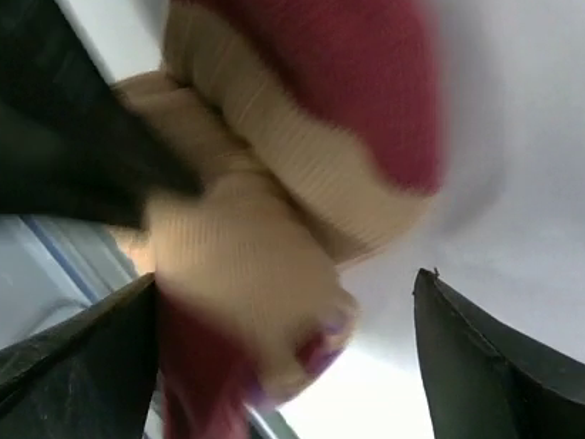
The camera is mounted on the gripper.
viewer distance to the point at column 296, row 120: 12.1 centimetres.
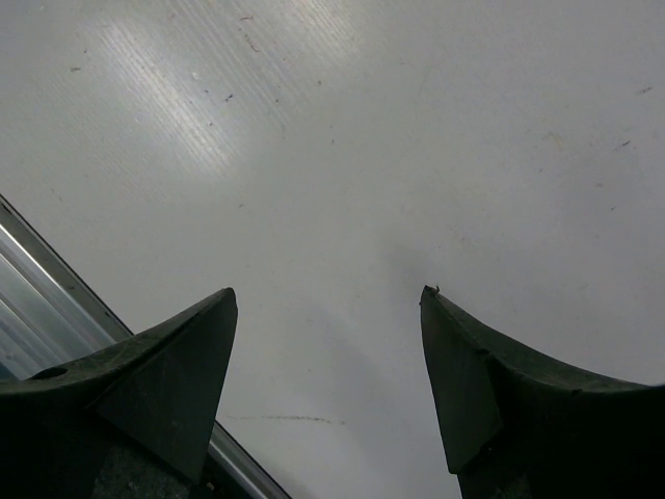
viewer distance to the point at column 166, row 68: 27.7 centimetres.
